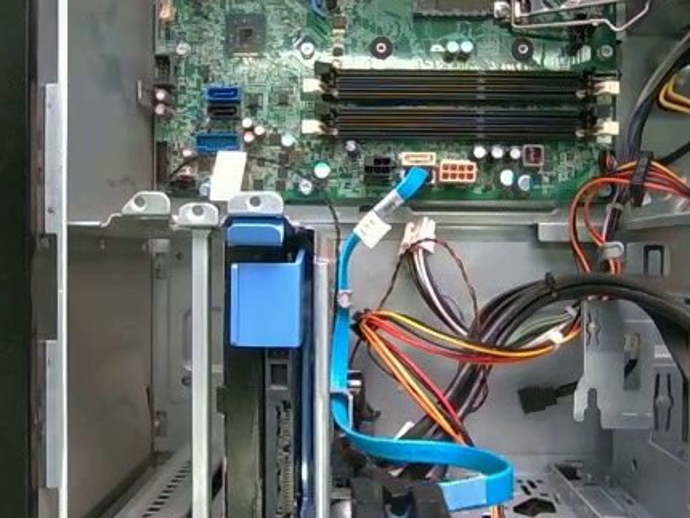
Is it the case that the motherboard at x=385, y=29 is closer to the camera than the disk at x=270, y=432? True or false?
false

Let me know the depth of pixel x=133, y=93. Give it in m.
Maybe 0.312 m.

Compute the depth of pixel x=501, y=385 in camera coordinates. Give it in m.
It's 0.351 m away.

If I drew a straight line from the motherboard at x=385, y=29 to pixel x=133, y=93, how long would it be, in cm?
Somewhere around 13.3 cm.

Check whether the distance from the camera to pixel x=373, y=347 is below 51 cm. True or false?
true

